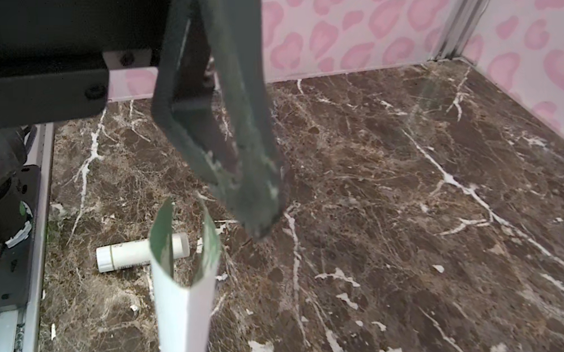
Question: Estimate the camera's range to pixel <107, 158>. No need to be exact. Reply in plain English.
Answer: In this image, the depth of pixel <107, 158> is roughly 48 centimeters.

Question: So which is further, pixel <347, 218> or pixel <76, 229>? Reply in plain English.
Answer: Out of pixel <347, 218> and pixel <76, 229>, the one further from the camera is pixel <347, 218>.

Question: Roughly how much farther back than pixel <32, 277> is pixel <454, 31>? No need to be exact. Reply in plain English.
Answer: The additional distance from the camera to pixel <454, 31>, beyond pixel <32, 277>, is 49 centimeters.

Question: Roughly how far is pixel <291, 97> from pixel <347, 218> in the actual scene? No need to be exact. Reply in plain English.
Answer: The distance from pixel <291, 97> to pixel <347, 218> is 24 centimeters.

Question: Between pixel <97, 247> and pixel <291, 97>, what's closest to the camera? Reply in plain English.
Answer: Between pixel <97, 247> and pixel <291, 97>, the one closer to the camera is pixel <97, 247>.

Question: how far is pixel <454, 31> from pixel <97, 247> in real life
No need to be exact. Reply in plain English.
Answer: In the real scene, pixel <97, 247> and pixel <454, 31> are separated by 73 centimeters, point to point.

